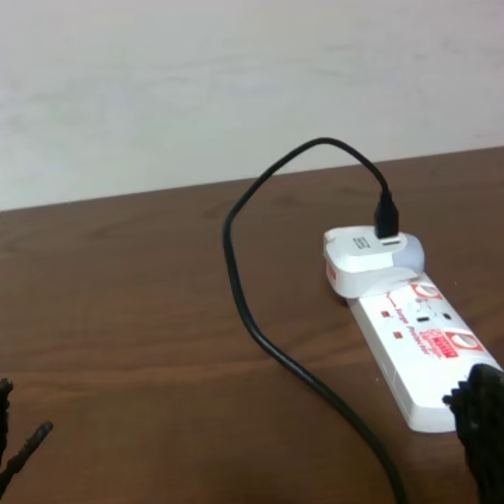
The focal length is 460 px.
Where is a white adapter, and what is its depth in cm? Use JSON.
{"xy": [426, 345], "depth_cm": 29.5}
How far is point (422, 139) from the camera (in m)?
0.615
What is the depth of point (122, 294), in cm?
42.6
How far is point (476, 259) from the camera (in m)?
0.407
